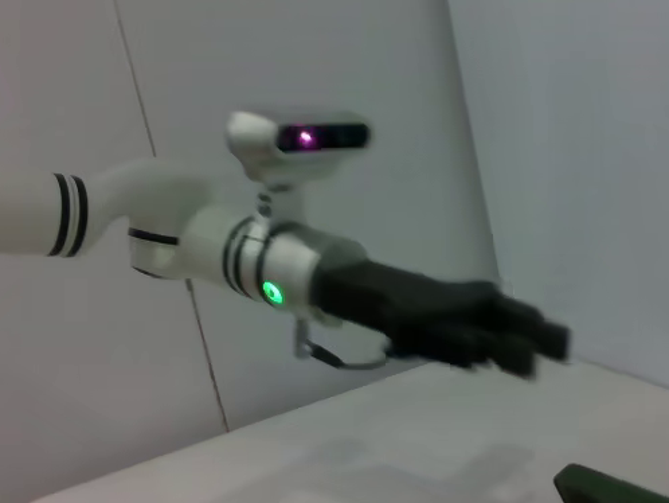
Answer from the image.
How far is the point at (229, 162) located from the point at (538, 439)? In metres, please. 0.450m
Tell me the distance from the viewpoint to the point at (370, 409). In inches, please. 36.0in
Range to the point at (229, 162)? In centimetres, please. 92.7cm
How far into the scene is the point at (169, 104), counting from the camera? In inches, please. 35.3in
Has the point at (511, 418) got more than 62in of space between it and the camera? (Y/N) N
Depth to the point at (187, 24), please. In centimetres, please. 89.1cm
